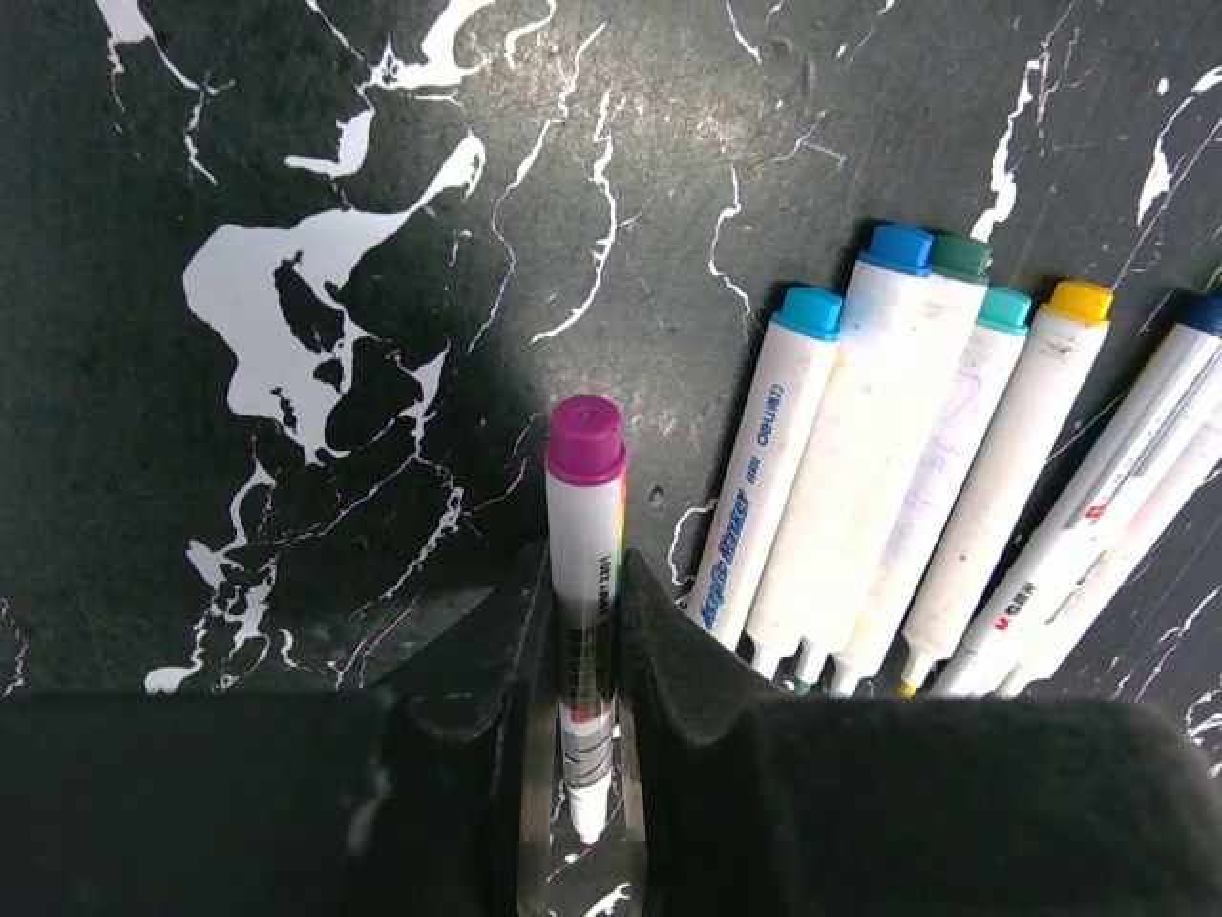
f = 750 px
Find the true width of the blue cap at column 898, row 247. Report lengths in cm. 1.0 centimeters, roughly.
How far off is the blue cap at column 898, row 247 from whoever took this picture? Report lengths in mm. It's 131 millimeters away.
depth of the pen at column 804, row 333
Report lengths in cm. Roughly 13.2 centimeters.
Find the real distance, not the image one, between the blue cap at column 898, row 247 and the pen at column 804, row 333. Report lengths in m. They're about 0.022 meters apart.
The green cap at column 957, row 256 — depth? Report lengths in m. Somewhere near 0.136 meters.
